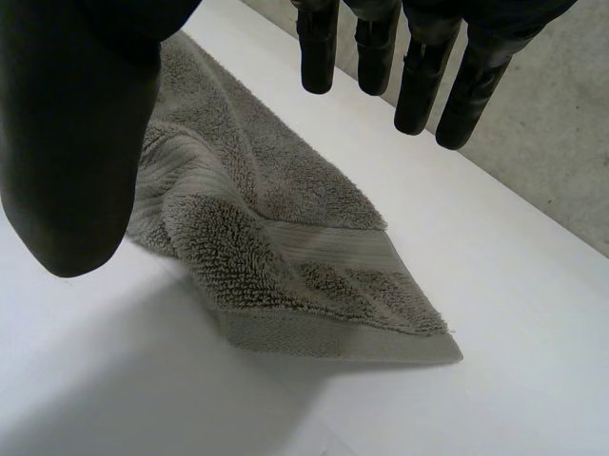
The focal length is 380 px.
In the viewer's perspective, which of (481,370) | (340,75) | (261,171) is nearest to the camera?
(481,370)

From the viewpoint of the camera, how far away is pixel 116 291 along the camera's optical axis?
159 mm

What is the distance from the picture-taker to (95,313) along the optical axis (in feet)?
0.49

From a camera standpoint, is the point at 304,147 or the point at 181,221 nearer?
the point at 181,221

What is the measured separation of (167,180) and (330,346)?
11.5cm

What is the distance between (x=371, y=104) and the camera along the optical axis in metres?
0.57

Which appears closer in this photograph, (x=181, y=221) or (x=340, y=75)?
(x=181, y=221)

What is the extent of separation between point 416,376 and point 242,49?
0.43 meters

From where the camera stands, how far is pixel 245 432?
14.1 cm

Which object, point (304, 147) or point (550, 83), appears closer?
point (304, 147)

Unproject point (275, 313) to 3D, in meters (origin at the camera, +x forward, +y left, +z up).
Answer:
(0.163, 0.011, -0.038)

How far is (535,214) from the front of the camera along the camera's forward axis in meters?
0.54

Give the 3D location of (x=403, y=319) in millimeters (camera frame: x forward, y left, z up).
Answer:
(220, -60, -56)

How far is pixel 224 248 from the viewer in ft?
0.55

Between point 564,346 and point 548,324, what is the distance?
20 mm

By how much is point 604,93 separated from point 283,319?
0.56 meters

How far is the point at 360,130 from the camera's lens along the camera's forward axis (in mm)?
453

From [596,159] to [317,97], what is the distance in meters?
0.40

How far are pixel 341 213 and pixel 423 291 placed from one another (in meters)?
0.08

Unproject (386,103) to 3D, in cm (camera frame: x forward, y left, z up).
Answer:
(62.5, -14.3, 20.4)

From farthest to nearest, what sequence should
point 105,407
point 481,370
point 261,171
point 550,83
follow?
point 550,83, point 261,171, point 481,370, point 105,407

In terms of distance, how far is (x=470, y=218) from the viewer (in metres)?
0.40

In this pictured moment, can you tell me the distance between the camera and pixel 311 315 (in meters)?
0.17
